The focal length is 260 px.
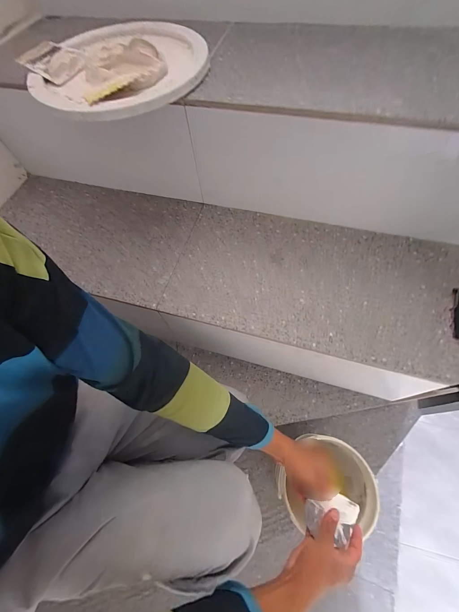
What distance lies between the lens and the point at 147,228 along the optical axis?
0.584m

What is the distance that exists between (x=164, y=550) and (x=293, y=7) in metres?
1.068

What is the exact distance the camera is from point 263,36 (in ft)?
1.708

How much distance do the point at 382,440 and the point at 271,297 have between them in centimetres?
54.5

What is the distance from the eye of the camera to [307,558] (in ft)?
1.234

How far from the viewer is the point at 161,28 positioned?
51.2 centimetres

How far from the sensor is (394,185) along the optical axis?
53.6 centimetres

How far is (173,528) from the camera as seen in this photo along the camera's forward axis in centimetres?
32.7

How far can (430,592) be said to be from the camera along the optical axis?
118.2 centimetres

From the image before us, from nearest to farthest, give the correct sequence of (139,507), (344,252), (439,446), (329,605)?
(139,507)
(344,252)
(329,605)
(439,446)

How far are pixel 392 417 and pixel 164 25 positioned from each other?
41.20 inches

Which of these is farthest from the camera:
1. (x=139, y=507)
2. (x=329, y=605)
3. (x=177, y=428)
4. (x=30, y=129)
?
(x=329, y=605)

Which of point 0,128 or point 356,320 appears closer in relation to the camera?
point 356,320

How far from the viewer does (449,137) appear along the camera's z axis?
0.430 m

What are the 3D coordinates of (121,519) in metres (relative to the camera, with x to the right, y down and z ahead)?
(-0.135, 0.268, 0.330)

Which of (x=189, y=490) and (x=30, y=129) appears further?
(x=30, y=129)

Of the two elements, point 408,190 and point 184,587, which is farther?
point 408,190

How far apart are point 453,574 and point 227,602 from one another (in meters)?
1.598

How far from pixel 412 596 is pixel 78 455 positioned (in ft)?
5.630

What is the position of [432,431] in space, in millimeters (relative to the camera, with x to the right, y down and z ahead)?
(1148, 709, 1487)

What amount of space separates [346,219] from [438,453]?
1.552m

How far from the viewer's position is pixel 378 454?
69.4cm

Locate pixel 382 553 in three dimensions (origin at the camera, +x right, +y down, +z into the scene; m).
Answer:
(0.619, 1.003, 1.062)
